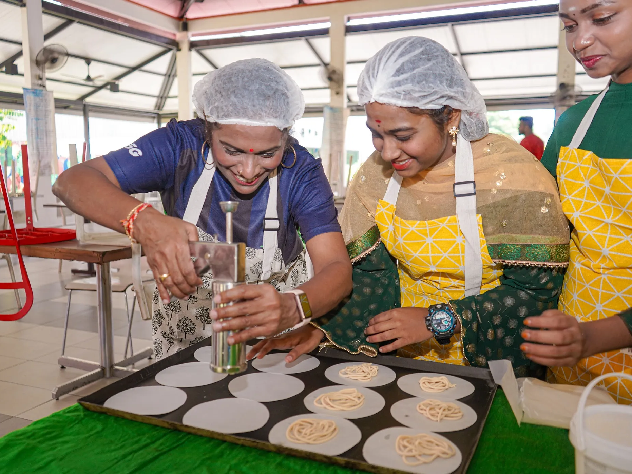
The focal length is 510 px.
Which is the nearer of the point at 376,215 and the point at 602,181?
the point at 602,181

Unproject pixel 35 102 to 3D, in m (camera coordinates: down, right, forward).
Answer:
(-1.99, -4.16, 7.53)

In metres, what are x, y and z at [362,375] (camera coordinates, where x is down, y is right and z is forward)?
(0.38, 0.13, 1.37)

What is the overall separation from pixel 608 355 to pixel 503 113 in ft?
31.6

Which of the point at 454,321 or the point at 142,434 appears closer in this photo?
the point at 142,434

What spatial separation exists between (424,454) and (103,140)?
38.7 ft

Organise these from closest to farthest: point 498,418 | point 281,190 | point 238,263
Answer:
1. point 238,263
2. point 498,418
3. point 281,190

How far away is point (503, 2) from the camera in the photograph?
26.5ft

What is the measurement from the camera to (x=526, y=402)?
114 centimetres

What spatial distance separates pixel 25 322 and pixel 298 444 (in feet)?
14.9

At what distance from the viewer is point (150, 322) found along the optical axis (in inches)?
195

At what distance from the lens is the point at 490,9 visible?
8.18 metres

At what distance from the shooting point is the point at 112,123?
11564 millimetres

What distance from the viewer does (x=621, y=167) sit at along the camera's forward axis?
1320mm

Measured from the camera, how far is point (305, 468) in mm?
944

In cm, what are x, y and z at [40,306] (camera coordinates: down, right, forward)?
(71, -283, 521)

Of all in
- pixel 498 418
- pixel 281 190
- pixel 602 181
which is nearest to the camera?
pixel 498 418

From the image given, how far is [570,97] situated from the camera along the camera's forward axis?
7.59 m

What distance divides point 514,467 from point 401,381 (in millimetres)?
427

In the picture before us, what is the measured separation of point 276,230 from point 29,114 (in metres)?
7.29

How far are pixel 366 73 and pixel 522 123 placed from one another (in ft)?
23.1

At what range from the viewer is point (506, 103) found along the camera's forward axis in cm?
997

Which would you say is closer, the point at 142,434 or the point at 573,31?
the point at 142,434
